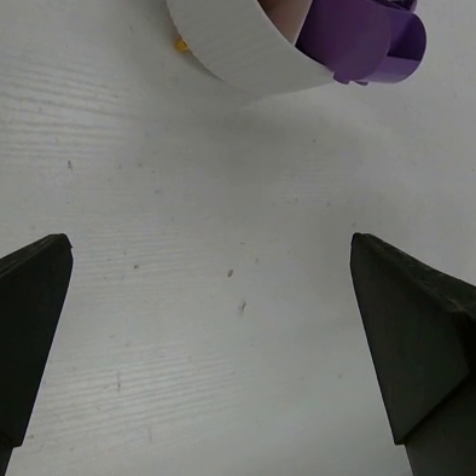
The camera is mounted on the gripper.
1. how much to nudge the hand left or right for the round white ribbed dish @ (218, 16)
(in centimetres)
0.2 cm right
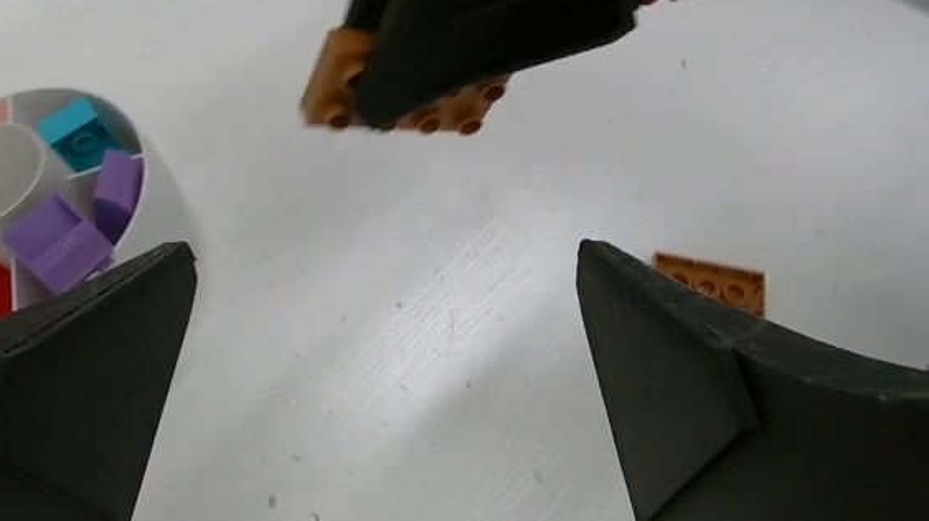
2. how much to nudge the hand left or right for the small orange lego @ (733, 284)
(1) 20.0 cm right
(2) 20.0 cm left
1
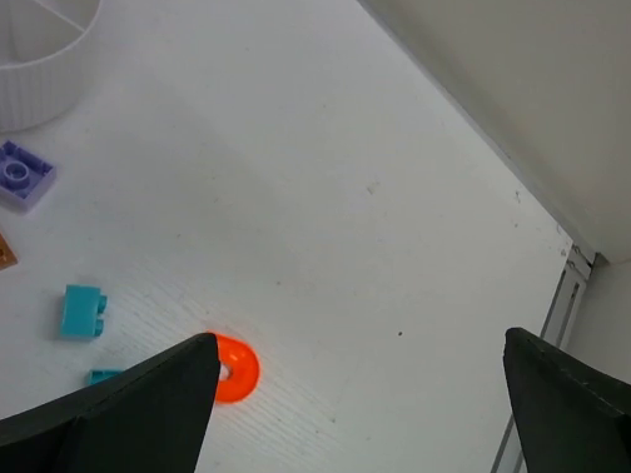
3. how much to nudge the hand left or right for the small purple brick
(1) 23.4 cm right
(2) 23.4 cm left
2
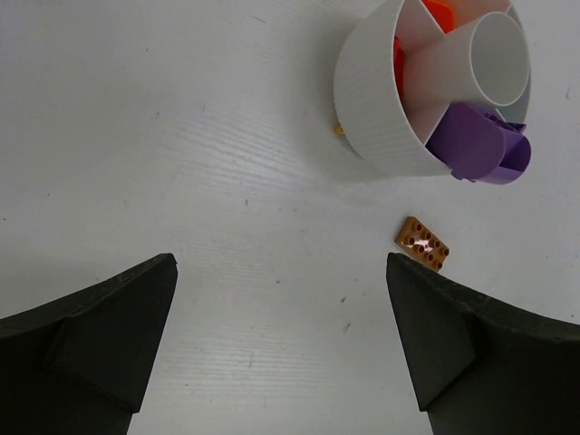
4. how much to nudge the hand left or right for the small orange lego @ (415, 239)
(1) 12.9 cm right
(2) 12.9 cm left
1
